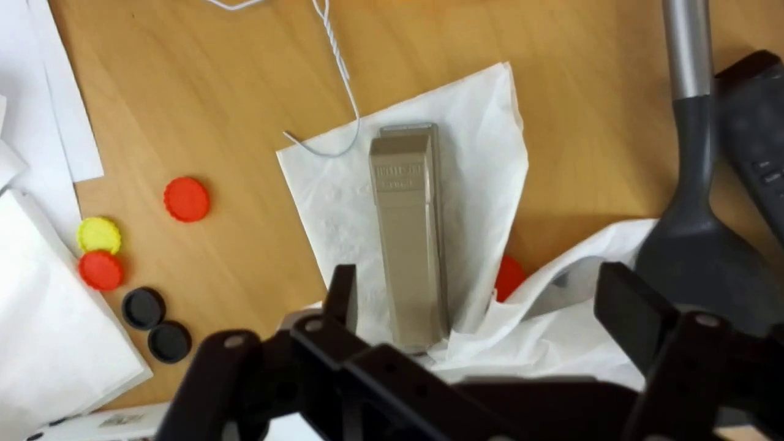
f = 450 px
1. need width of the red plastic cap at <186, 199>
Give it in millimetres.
35
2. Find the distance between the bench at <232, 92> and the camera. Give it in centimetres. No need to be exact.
31
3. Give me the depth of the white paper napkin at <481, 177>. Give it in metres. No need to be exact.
0.27
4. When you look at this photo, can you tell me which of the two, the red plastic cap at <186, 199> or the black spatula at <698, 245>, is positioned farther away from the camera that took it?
red plastic cap
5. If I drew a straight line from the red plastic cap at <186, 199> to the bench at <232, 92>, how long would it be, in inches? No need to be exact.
3
